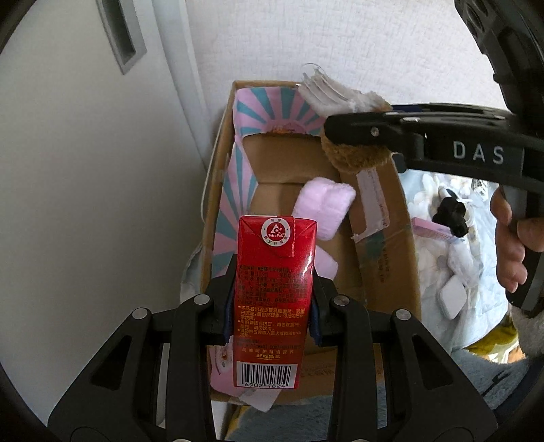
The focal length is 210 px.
point (262,211) camera depth (mm): 281
point (218,190) camera depth (mm): 188
point (368,272) camera depth (mm): 228
point (318,170) camera depth (mm): 306
